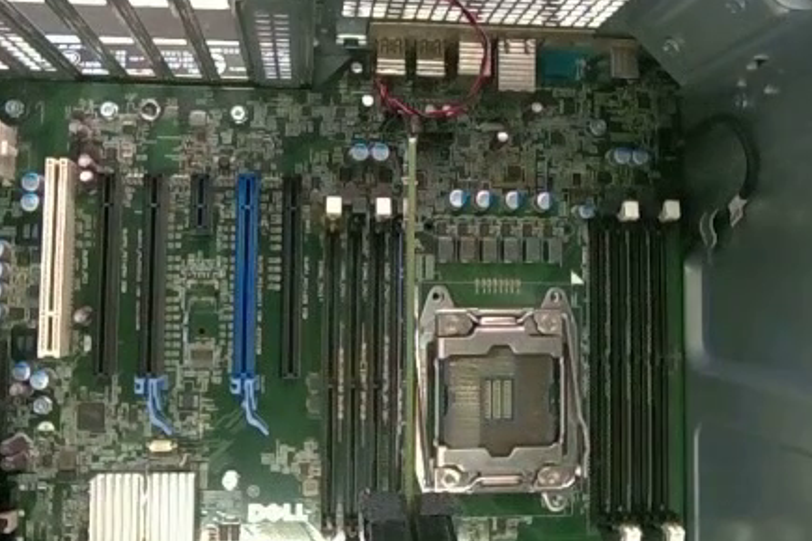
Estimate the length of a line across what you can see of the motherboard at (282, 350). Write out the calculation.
Real size ≈ 30.4 cm
Edge pixels: (11, 369), (678, 324)
Size in pixels = √((678 − 11)² + (369 − 324)²) = 669 px
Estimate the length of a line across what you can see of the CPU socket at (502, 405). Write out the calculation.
Real size ≈ 8.3 cm
Edge pixels: (502, 308), (502, 491)
Size in pixels = 491 − 308 = 183 px
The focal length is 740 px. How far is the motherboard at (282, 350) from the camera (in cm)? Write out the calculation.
Distance from the camera = focal length × real size ÷ size in pixels = 740 × 30.4 ÷ 669 = 33.6 cm
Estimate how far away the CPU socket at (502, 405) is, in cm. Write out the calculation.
Distance from the camera = focal length × real size ÷ size in pixels = 740 × 8.3 ÷ 183 = 33.6 cm
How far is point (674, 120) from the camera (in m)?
0.36
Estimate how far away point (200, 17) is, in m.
0.26
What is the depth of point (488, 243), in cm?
34.2
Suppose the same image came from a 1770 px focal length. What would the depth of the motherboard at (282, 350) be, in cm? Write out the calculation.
Distance from the camera = focal length × real size ÷ size in pixels = 1770 × 30.4 ÷ 669 = 80.4 cm
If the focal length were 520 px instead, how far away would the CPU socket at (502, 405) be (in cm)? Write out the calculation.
Distance from the camera = focal length × real size ÷ size in pixels = 520 × 8.3 ÷ 183 = 23.6 cm
